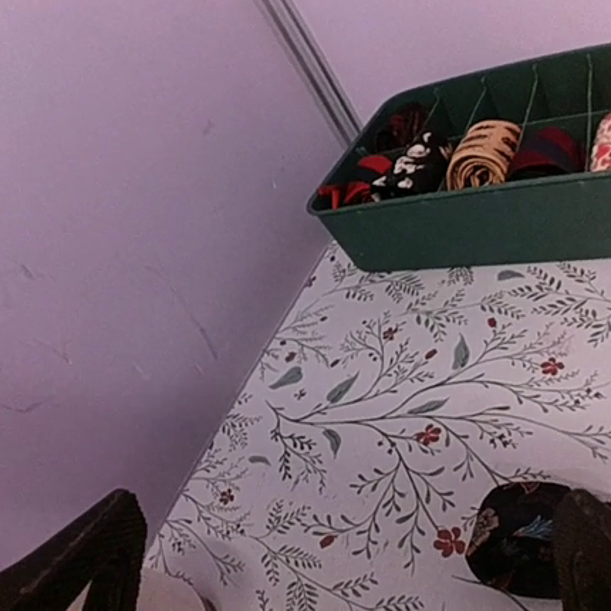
range to the small roll near (483,157) from gripper tips = 0.315 m.
fingertip-to-green compartment tray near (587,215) distance = 0.278 m.
